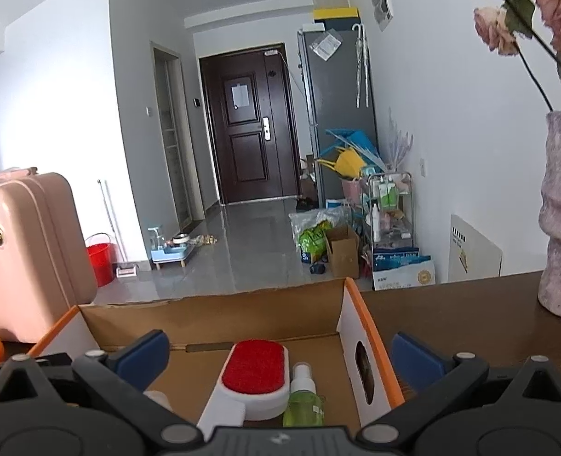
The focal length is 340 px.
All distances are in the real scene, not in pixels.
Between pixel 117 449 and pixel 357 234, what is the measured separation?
2115mm

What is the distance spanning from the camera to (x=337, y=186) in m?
2.816

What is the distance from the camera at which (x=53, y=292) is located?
0.380 metres

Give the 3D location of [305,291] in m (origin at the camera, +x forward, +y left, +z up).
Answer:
(0.351, -0.026, -0.066)

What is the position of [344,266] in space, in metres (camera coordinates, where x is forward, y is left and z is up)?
(2.114, -0.399, -0.240)

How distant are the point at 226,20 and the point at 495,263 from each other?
4329mm

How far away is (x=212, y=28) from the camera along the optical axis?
403.0cm

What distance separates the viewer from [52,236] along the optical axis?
0.392 metres

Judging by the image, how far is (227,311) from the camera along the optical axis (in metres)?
0.359

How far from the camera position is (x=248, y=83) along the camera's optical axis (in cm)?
429.2

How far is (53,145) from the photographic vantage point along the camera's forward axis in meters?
2.460

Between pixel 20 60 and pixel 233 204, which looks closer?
pixel 20 60

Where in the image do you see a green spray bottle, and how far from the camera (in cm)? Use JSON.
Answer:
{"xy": [304, 399], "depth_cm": 22.8}

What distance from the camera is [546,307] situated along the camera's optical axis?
32.8cm

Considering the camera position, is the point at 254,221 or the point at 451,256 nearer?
the point at 451,256

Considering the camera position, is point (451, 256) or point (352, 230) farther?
point (352, 230)

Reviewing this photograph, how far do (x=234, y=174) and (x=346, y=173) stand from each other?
2470 mm

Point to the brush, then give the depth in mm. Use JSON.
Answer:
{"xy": [254, 374], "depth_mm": 239}

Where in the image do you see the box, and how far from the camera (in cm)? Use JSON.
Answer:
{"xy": [366, 349], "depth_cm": 25.7}
